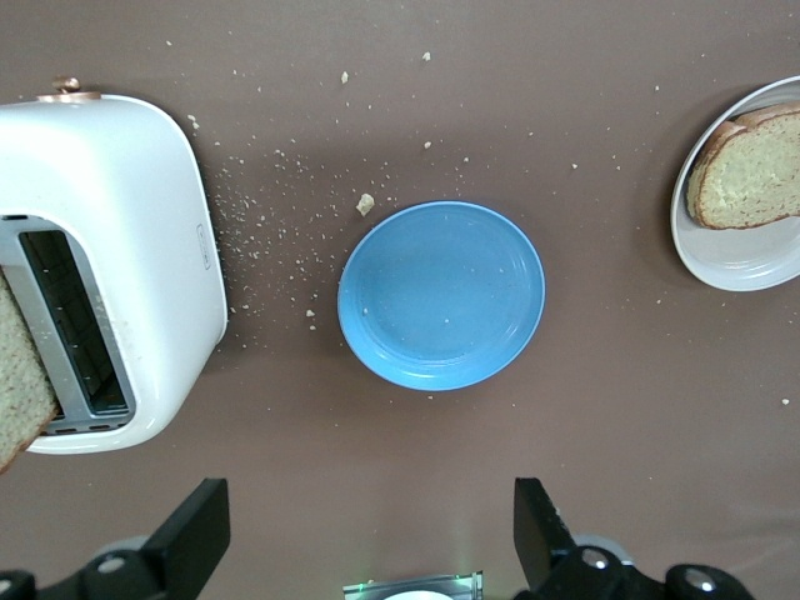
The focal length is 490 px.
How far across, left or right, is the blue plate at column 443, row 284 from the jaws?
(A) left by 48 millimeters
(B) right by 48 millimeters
(B) right by 48 millimeters
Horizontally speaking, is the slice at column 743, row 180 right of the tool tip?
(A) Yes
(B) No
(A) Yes
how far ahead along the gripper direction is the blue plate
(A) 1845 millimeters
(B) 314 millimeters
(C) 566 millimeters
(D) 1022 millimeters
(B) 314 millimeters
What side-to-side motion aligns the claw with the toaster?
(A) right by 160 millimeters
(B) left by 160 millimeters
(B) left by 160 millimeters
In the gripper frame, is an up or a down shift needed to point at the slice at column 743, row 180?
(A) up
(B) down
(A) up
